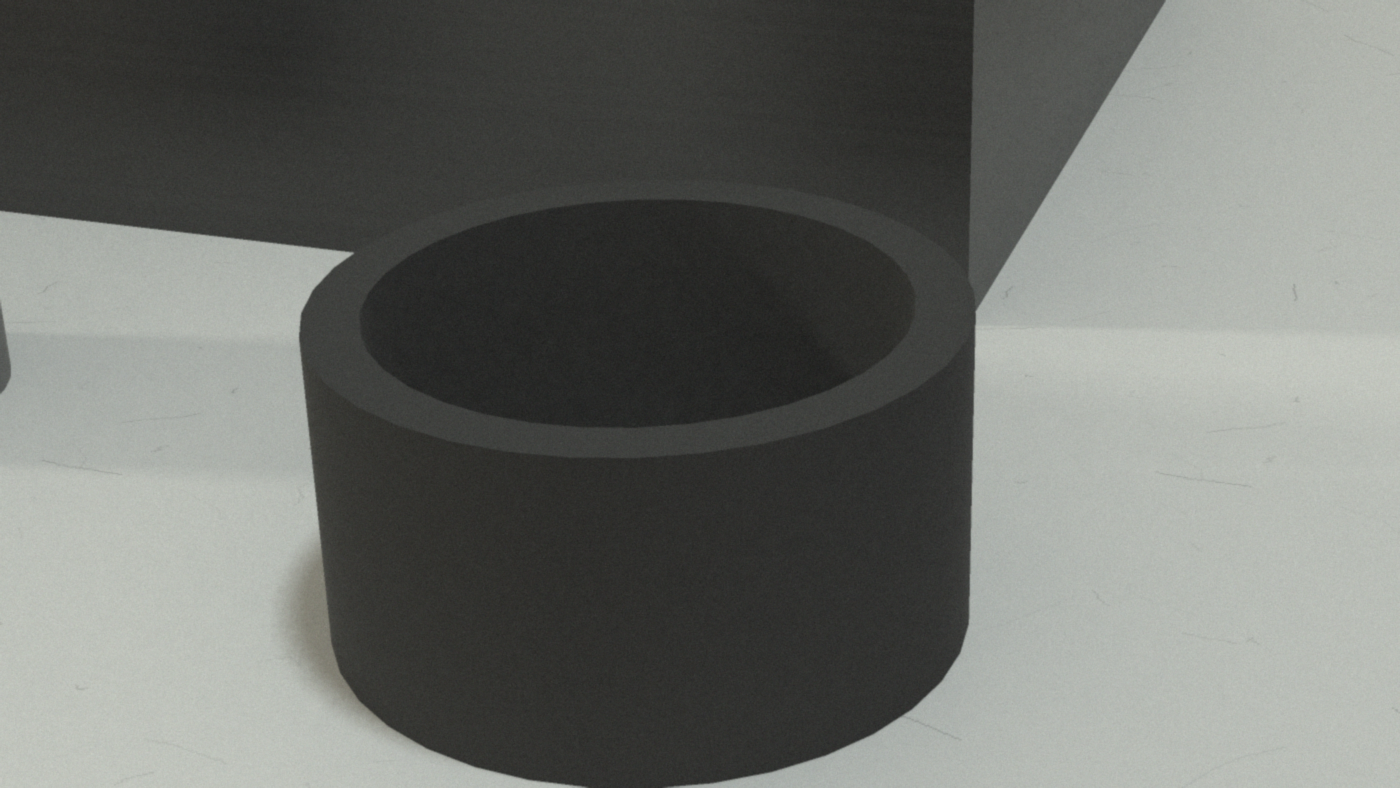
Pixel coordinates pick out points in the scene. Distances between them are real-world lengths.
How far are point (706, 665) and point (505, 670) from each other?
1.02 inches

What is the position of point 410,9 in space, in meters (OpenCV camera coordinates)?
(-0.053, -0.070, 0.464)

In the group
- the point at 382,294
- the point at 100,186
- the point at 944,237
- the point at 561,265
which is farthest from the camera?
the point at 100,186

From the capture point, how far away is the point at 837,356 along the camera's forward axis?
379 mm

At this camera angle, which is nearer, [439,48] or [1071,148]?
[439,48]

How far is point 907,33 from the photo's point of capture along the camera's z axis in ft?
1.421

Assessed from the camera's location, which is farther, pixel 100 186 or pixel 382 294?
pixel 100 186

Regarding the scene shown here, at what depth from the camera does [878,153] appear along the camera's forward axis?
445 millimetres

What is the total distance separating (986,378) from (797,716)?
4.71 inches

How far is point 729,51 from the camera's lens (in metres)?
0.446

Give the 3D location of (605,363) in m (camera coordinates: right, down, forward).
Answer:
(-0.015, -0.005, 0.393)

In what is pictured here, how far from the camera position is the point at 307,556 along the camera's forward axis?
38.4 cm

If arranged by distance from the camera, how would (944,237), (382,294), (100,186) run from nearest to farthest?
(382,294) → (944,237) → (100,186)

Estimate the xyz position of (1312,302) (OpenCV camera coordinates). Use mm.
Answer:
(110, -16, 458)

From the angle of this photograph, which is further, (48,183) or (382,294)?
(48,183)

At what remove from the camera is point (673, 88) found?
1.485 ft

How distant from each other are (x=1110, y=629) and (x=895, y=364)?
59 mm

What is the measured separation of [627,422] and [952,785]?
0.314ft

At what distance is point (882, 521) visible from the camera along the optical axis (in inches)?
12.77

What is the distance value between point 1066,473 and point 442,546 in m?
0.122

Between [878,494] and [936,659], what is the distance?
0.034 m

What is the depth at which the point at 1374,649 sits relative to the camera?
353 mm

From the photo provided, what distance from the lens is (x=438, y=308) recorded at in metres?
0.373
